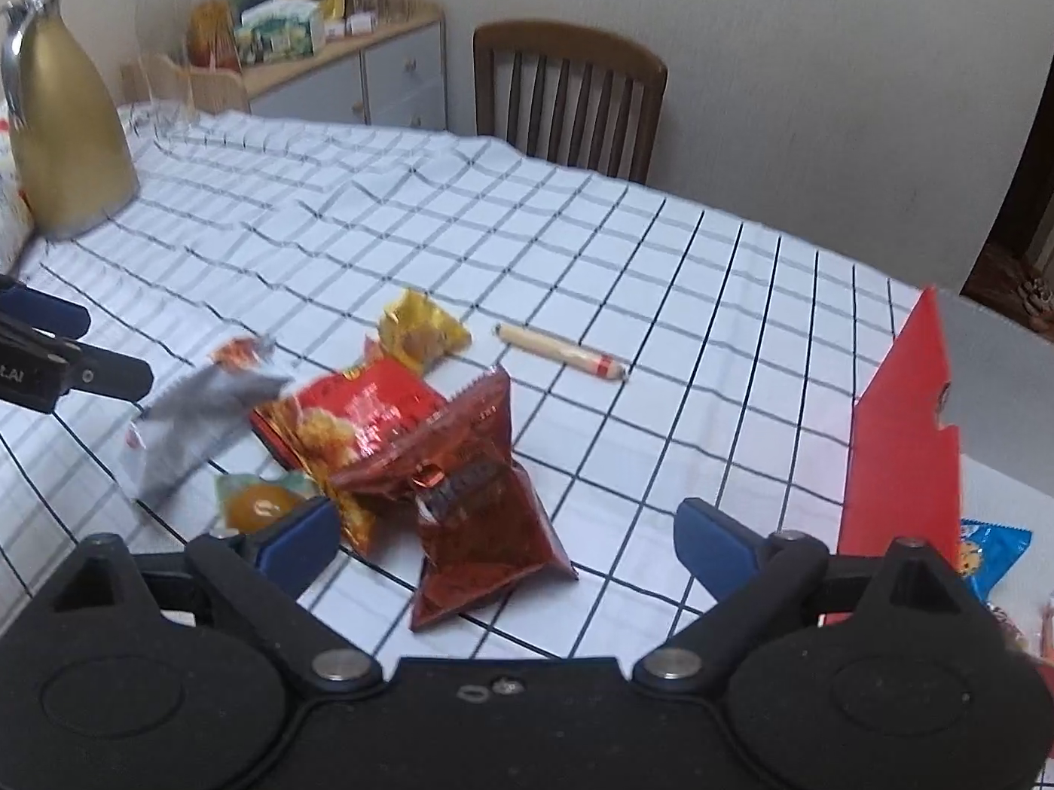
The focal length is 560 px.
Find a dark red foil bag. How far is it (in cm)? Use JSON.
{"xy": [485, 530], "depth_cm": 22.1}
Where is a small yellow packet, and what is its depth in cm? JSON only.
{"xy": [418, 330], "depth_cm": 32.4}
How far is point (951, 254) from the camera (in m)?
0.946
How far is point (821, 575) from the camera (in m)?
0.077
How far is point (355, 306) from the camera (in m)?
0.392
